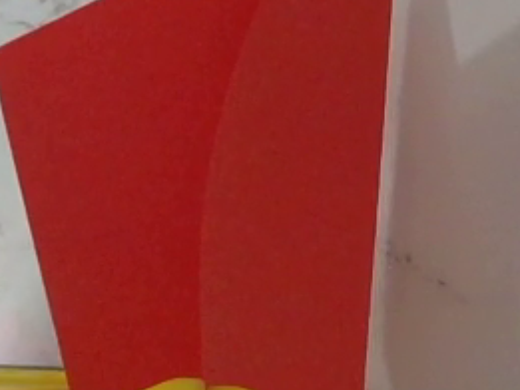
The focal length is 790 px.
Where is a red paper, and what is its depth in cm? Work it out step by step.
Pixel: (194, 116)
Edges: (3, 105), (381, 131)
Size in the image = sqrt((381 - 3)^2 + (131 - 105)^2) = 379 px
Real size ≈ 6.8 cm
Distance from the camera = focal length * real size / size in the image = 790 * 6.8 / 379 = 14.2 cm
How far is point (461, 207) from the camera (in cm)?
16.5
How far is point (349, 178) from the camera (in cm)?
13.7
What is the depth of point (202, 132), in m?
0.135
